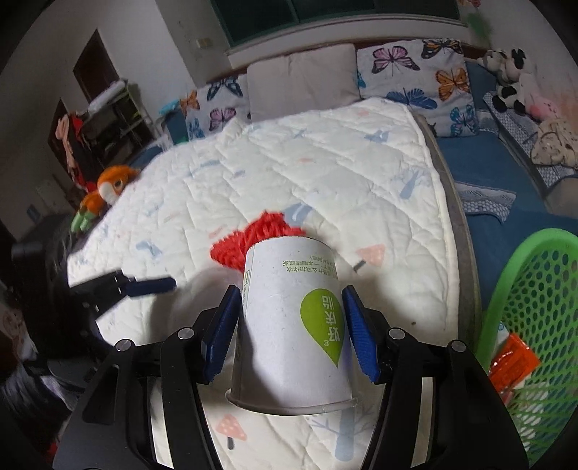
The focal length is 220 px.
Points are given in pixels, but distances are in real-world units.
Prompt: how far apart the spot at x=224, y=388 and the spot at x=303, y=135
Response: roughly 0.385 metres

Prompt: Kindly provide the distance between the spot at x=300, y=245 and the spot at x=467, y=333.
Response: roughly 0.144 metres

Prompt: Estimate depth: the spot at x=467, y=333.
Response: roughly 0.114 metres

